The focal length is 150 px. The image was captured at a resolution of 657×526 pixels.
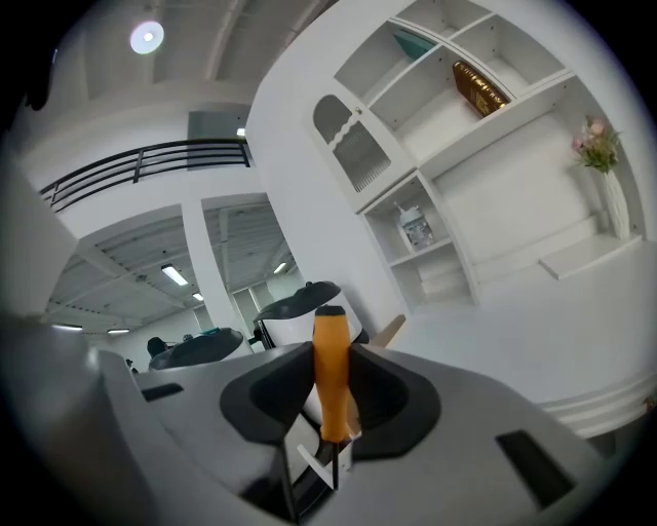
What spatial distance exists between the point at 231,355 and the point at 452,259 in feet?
3.56

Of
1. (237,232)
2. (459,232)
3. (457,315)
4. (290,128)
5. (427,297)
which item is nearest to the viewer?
(457,315)

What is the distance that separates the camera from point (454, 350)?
0.32 m

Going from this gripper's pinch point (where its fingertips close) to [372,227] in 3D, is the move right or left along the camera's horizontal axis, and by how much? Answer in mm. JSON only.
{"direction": "right", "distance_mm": 176}

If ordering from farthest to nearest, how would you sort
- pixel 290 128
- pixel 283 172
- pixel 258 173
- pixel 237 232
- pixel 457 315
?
pixel 237 232
pixel 258 173
pixel 283 172
pixel 290 128
pixel 457 315

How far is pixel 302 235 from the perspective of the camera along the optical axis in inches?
57.09

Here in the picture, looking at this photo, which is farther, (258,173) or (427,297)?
(258,173)

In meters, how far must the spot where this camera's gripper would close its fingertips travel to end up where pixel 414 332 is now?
0.54

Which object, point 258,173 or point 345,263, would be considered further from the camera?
point 258,173

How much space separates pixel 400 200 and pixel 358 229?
1.167 ft

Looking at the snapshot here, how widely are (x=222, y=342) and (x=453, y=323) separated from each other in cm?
90.4

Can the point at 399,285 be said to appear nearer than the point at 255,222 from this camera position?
Yes

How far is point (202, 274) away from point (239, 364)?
151.7 centimetres

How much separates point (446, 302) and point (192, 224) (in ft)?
6.57

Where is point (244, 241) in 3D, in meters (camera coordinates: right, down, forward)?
(-1.945, -0.551, 3.186)

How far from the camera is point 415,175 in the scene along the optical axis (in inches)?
17.06

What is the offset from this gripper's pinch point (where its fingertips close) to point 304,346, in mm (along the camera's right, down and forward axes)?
(-12, 2, -8)

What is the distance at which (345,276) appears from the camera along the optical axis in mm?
1184

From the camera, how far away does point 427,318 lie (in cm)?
53.6

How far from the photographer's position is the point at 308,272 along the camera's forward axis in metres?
1.57

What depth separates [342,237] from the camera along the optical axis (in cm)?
108.2

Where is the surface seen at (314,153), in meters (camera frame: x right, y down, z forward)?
(-0.129, -0.842, 1.006)

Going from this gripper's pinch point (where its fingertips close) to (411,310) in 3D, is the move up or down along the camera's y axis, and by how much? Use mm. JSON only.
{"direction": "down", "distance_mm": 137}

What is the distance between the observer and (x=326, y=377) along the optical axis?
0.322ft

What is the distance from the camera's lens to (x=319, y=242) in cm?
128.5

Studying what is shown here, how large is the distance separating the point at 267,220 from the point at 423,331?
3069mm

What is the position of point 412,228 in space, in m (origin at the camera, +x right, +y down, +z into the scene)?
(0.292, -0.139, 0.522)
